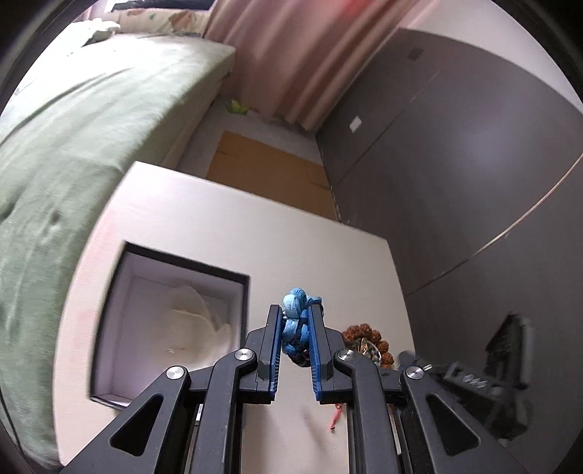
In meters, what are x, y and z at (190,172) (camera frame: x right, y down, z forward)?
(-0.436, -0.342, 0.839)

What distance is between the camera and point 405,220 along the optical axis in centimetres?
75.9

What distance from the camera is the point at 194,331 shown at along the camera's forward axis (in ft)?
0.548

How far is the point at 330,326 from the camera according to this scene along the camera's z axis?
248mm

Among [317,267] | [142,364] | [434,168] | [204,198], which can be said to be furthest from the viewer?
[434,168]

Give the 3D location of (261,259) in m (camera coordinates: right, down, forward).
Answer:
(-0.036, 0.007, 0.251)

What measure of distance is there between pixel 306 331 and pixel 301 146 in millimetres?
1502

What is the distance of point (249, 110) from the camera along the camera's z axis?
1340 mm

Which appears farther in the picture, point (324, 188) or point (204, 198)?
point (324, 188)

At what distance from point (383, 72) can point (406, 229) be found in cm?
101.5

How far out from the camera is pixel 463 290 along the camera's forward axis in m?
0.504

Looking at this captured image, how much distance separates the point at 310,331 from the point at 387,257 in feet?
1.051

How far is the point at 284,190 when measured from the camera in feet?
3.462

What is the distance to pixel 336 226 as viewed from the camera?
34.7cm

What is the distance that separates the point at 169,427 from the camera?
40 millimetres

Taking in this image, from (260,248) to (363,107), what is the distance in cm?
127.6

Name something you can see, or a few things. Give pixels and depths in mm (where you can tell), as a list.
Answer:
- grey wardrobe [473, 164]: 506 mm
- blue braided bracelet [296, 321]
- green cover [73, 145]
- white table [204, 233]: 232 mm
- open box [168, 328]: 161 mm

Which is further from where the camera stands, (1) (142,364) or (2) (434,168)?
(2) (434,168)
